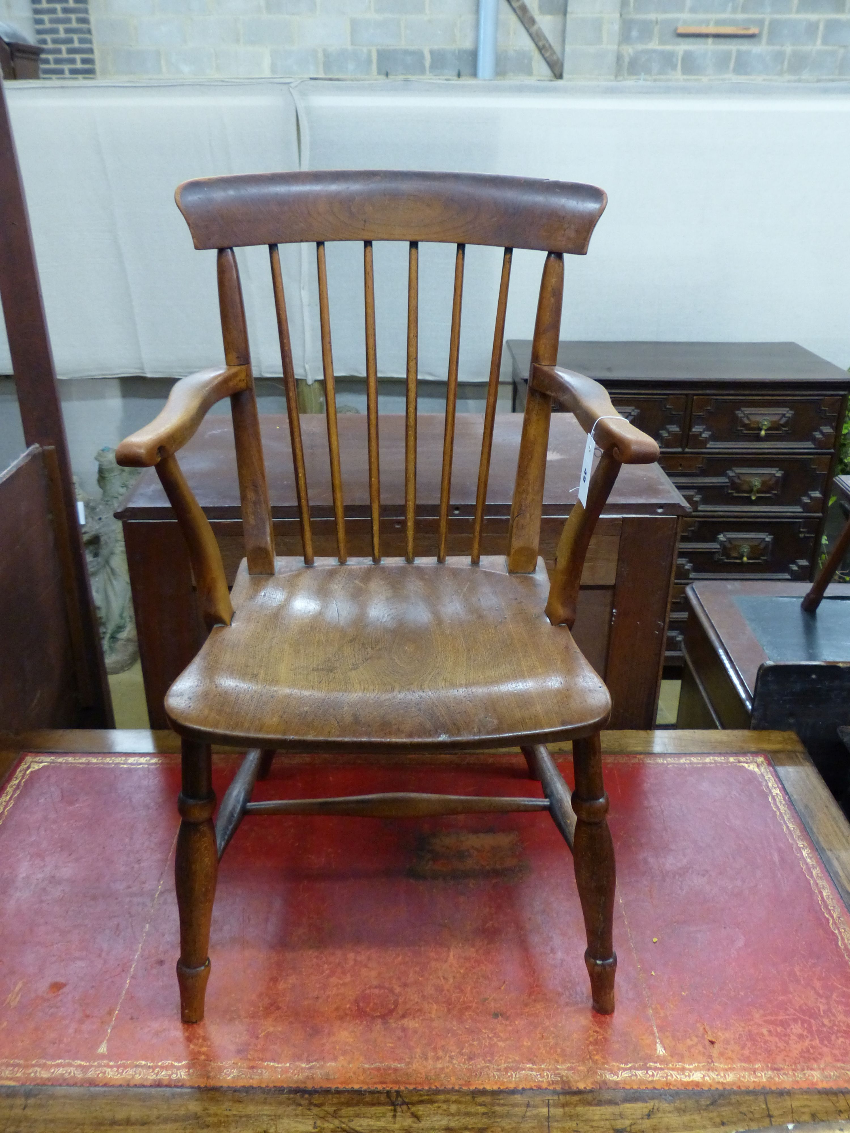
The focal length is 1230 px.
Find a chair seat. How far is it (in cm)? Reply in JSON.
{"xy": [387, 662], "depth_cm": 134.2}
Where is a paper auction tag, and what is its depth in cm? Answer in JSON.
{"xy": [586, 469], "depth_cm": 135.2}
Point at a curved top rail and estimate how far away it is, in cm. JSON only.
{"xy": [389, 208], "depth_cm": 147.8}
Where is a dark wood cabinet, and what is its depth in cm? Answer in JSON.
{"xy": [608, 563], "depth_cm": 182.3}
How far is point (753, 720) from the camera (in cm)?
182.2
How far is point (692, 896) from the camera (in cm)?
151.9
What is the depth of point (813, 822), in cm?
162.6
